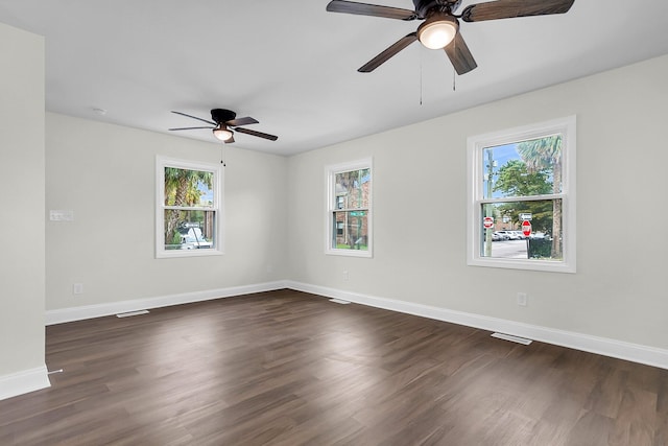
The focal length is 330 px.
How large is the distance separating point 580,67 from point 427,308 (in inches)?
122

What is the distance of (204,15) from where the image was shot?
231 centimetres

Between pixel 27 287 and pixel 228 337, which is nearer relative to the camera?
pixel 27 287

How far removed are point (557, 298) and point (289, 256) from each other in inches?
181

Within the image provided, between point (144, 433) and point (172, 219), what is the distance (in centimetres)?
394

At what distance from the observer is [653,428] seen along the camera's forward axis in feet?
6.57

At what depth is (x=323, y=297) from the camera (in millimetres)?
5805

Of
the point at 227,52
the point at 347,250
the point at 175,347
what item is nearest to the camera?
the point at 227,52

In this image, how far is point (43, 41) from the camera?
8.36 ft

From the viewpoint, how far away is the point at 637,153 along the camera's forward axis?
118 inches

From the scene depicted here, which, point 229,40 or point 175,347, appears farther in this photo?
point 175,347

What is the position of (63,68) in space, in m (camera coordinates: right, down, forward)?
(-2.50, -1.42, 3.07)

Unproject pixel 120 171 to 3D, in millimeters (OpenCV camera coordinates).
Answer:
(-3041, -729, 4750)

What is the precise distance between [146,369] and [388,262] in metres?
3.28

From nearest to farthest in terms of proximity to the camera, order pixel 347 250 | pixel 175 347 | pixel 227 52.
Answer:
pixel 227 52 < pixel 175 347 < pixel 347 250

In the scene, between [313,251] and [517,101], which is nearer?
[517,101]

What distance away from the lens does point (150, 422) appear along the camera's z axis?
2.04 metres

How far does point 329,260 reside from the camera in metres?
5.94

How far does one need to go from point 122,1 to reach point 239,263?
4.45m

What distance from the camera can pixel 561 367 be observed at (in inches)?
113

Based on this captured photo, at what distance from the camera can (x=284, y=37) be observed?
2.57 m

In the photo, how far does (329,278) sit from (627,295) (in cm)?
401

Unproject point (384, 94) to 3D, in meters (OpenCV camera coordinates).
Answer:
(0.56, -1.41, 3.66)
